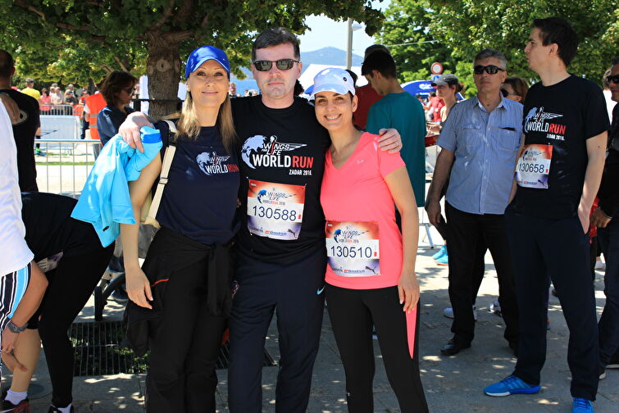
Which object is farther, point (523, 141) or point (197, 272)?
point (523, 141)

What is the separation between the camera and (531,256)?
4.09 m

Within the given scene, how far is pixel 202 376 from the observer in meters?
3.31

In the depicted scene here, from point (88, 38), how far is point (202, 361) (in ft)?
10.7

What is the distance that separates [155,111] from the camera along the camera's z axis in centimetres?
549

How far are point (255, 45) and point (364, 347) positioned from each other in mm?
1686

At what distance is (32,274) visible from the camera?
2668mm

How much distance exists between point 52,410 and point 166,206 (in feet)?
4.94

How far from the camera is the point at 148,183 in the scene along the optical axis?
3100mm

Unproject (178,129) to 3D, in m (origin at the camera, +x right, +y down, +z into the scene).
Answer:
(-0.65, -0.38, 3.17)

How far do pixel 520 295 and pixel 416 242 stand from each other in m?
1.35

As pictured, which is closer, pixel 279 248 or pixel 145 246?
pixel 279 248

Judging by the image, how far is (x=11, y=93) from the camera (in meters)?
5.04

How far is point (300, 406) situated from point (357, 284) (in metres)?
0.73

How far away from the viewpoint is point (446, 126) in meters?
4.98

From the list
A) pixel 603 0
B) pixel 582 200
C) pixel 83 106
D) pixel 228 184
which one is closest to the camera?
pixel 228 184

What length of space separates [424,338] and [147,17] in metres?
3.32

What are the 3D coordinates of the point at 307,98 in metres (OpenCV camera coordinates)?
(-0.01, -0.61, 3.61)

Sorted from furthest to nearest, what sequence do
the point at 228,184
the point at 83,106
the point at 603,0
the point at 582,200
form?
the point at 83,106, the point at 603,0, the point at 582,200, the point at 228,184

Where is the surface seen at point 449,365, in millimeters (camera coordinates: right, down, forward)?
(1032, 1168, 4691)

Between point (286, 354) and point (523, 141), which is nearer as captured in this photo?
point (286, 354)

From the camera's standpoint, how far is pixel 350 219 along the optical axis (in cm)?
315

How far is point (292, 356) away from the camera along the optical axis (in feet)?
10.9
